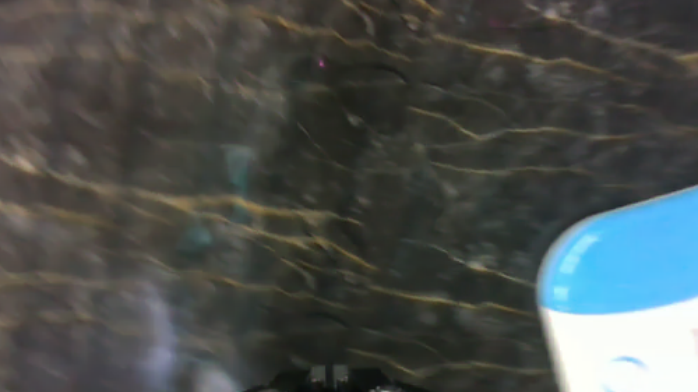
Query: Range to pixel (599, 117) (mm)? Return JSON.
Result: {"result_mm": 360}
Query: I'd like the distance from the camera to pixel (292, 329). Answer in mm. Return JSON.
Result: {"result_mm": 367}
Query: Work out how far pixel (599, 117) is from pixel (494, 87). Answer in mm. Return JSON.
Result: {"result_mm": 64}
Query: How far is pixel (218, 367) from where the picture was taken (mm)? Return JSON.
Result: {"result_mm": 368}
